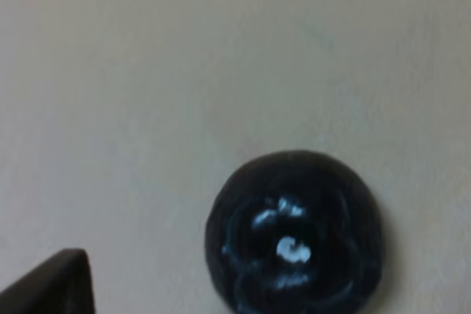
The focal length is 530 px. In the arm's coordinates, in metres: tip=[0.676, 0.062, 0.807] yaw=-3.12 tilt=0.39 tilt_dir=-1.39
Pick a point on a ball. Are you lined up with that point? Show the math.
Ball: pixel (295, 243)
Going straight down, the gripper lands at: (301, 252)
Offset right in the picture ≈ -0.002 m
Offset up in the picture ≈ 0.002 m
Picture right, in the arm's axes = (cos(yaw), sin(yaw)) = (cos(-3.12), sin(-3.12)) = (-1.000, -0.022)
Picture up, in the arm's axes = (-sin(yaw), cos(yaw)) = (0.022, -1.000)
Move = offset right × picture right + offset up × picture up = -0.002 × (-1.000, -0.022) + 0.002 × (0.022, -1.000) = (0.002, -0.002) m
Target = tip + move = (0.676, 0.062) + (0.002, -0.002) = (0.678, 0.060) m
Distance to move = √(0.002² + (-0.002)²) = 0.003 m
Lined up (within 0.02 m)? 0.003 < 0.02, so yes
